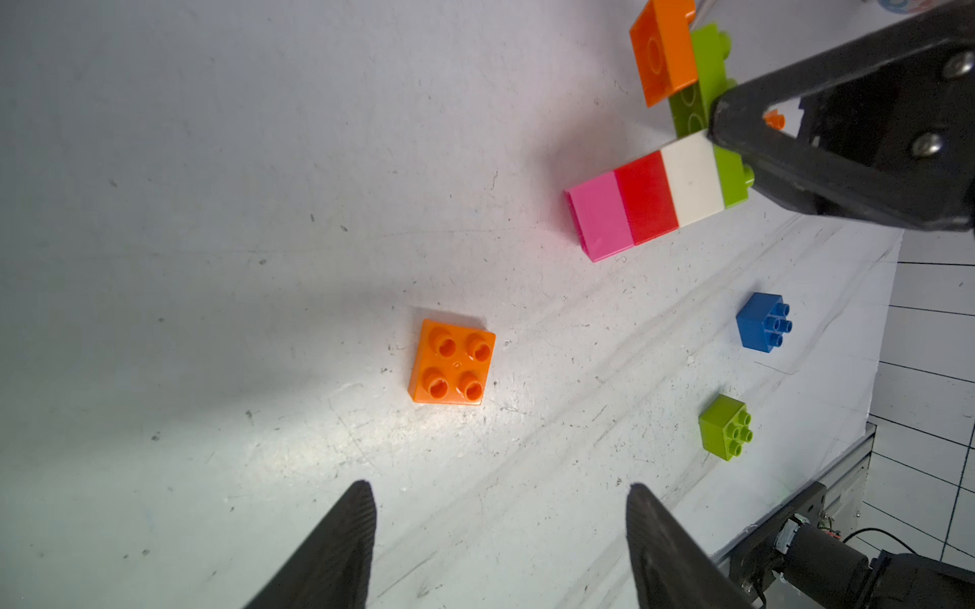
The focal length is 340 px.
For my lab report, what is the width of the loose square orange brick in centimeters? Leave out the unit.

3.3

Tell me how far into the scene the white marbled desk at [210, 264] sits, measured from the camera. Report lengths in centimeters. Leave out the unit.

10.8

